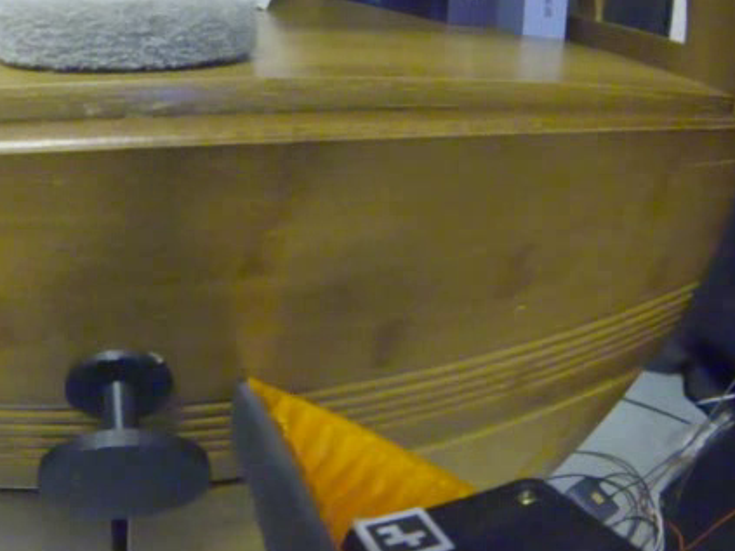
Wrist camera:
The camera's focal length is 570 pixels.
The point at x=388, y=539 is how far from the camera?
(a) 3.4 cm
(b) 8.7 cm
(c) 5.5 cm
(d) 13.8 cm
(b) 8.7 cm

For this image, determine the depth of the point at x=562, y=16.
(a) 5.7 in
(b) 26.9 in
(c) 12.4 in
(c) 12.4 in

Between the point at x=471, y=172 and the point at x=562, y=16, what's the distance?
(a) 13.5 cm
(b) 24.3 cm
(b) 24.3 cm

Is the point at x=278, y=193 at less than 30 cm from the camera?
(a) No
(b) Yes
(b) Yes

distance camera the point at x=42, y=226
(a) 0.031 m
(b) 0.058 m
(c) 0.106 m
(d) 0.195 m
(c) 0.106 m

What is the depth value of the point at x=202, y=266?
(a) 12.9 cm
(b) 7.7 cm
(a) 12.9 cm

